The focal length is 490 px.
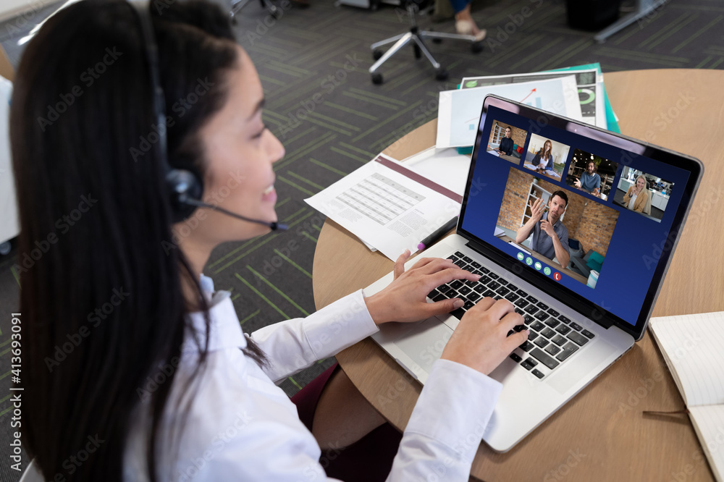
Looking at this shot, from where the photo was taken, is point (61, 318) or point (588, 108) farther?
point (588, 108)

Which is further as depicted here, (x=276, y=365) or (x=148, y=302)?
(x=276, y=365)

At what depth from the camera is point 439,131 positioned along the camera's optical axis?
48.8 inches

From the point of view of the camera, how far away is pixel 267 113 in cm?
309

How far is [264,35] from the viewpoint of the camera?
418 centimetres

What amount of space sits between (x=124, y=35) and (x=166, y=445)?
44 cm

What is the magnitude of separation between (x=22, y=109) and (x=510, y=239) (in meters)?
0.72

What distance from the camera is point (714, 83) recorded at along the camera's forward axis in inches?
47.9

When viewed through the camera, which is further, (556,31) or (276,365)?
(556,31)

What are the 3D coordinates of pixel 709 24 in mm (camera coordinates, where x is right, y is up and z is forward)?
(2030, 1263, 2865)

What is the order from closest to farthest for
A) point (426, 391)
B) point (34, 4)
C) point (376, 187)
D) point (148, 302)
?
point (148, 302), point (426, 391), point (376, 187), point (34, 4)

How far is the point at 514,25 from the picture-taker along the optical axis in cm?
340

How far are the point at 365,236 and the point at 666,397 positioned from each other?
573mm

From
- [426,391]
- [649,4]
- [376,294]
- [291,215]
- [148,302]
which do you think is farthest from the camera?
[649,4]

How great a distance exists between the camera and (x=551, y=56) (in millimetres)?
2953

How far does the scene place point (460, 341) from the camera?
0.73 m

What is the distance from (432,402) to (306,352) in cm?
29

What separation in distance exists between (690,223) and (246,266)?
167 cm

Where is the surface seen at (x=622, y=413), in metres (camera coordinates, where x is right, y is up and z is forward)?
(0.35, -0.23, 0.66)

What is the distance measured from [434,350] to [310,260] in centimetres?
137

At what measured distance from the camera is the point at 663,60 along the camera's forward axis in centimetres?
267

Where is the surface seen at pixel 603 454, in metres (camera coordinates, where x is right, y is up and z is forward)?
(0.30, -0.27, 0.62)

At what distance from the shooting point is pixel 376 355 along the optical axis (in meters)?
0.80
